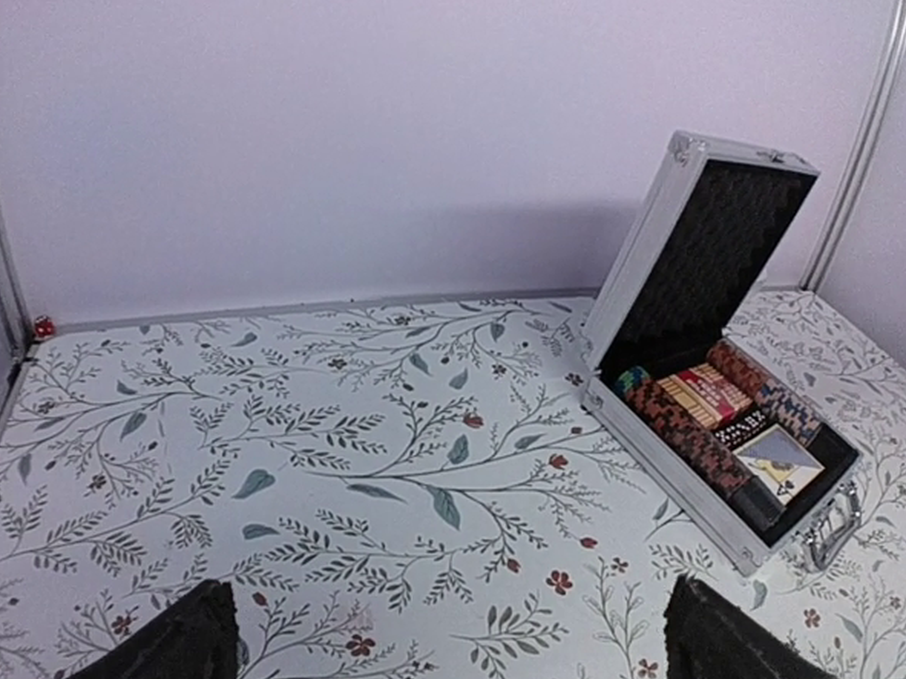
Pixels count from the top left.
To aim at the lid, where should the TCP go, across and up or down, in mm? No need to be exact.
right: 198 mm; up: 39 mm
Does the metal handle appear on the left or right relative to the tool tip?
right
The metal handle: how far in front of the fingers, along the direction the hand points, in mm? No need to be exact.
about 165 mm
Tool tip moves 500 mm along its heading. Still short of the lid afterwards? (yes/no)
no
